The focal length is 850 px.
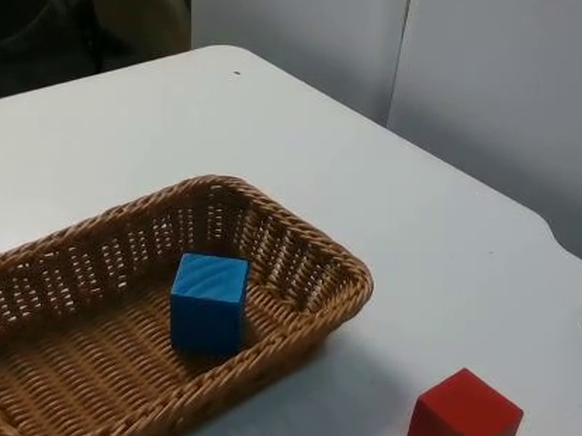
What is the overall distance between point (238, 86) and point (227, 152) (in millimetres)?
163

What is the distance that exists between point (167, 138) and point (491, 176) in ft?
1.151

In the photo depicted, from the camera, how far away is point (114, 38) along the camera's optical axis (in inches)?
102.34

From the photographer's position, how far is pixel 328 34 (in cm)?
108.5

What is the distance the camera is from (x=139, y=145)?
2.924 ft

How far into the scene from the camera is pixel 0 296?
60.3cm

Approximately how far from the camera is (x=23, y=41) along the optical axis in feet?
8.897

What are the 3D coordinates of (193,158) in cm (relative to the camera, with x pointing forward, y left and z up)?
(88.1, 10.0, 6.2)

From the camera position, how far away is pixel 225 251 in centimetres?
72.6

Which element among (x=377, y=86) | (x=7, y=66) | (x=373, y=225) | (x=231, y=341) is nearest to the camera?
(x=231, y=341)

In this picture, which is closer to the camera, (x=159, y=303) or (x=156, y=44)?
(x=159, y=303)

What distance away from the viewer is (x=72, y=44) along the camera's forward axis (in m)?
2.761

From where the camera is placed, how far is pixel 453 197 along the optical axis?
86.8cm

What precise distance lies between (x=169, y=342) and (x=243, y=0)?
27.04 inches

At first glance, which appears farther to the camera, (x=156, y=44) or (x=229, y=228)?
(x=156, y=44)

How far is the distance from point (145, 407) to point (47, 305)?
16.9 centimetres

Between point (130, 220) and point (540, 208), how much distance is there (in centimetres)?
45.4

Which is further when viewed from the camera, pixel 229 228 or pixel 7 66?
pixel 7 66

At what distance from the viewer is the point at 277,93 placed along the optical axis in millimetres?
1026

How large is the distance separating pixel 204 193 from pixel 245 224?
0.043 metres

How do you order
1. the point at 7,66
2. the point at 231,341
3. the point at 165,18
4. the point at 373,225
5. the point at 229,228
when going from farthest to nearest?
the point at 7,66, the point at 165,18, the point at 373,225, the point at 229,228, the point at 231,341

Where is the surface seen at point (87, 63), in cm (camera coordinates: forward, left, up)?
(280.7, 66.2, 50.1)

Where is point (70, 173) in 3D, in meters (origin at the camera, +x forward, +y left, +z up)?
(0.831, 0.215, 0.043)
